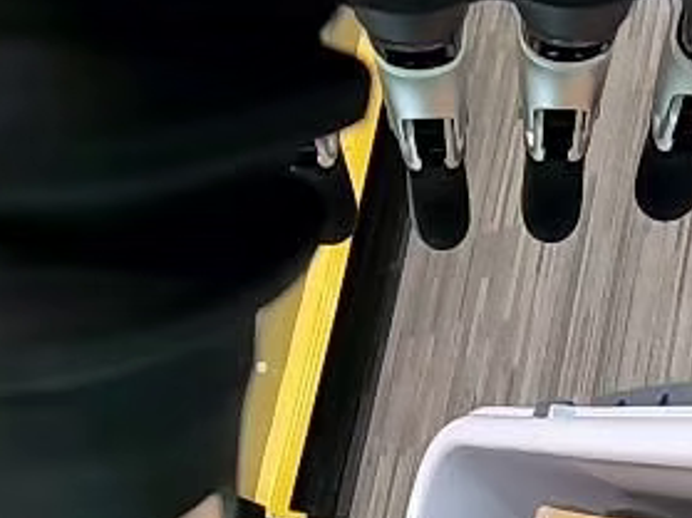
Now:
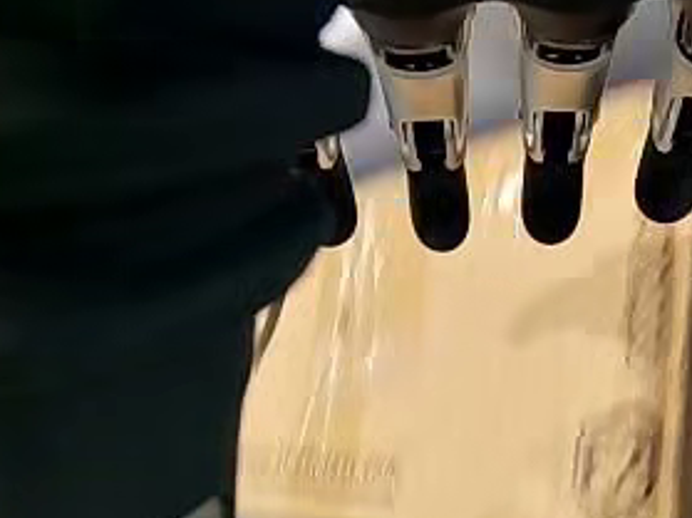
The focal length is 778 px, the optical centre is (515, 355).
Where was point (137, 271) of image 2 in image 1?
on the gripper
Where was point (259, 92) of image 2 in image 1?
on the gripper
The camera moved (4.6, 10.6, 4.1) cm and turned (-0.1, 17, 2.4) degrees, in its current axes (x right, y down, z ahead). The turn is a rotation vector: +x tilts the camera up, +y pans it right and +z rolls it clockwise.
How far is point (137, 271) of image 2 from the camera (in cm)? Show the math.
Match in image 1: it moves with the camera, so can't triangulate
Depth: about 5.3 cm
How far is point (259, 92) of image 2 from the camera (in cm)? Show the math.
Match in image 1: it moves with the camera, so can't triangulate
Depth: about 5.5 cm
